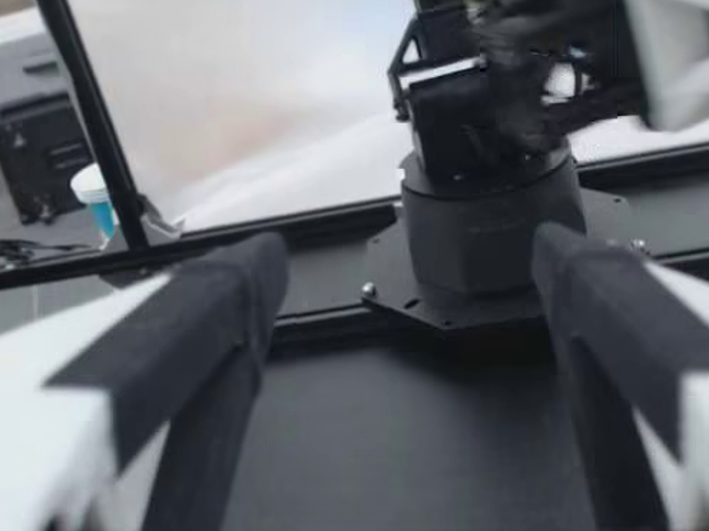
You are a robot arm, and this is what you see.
Operator: Determine whether pixel 396,508 or pixel 691,212 is closer to the camera.
[A] pixel 396,508 [B] pixel 691,212
Robot: A
Operator: How far off is pixel 294,420 from whoever took this picture?
[A] 0.589 metres [B] 0.916 metres [C] 0.244 metres [D] 0.379 metres
Robot: A
Operator: What is the Euclidean distance between pixel 83,331 and pixel 509,375?
[A] 0.325 metres [B] 0.520 metres
Robot: B
Operator: Pixel 353,284 — depth?
[A] 1.242 metres [B] 0.731 metres
Robot: B
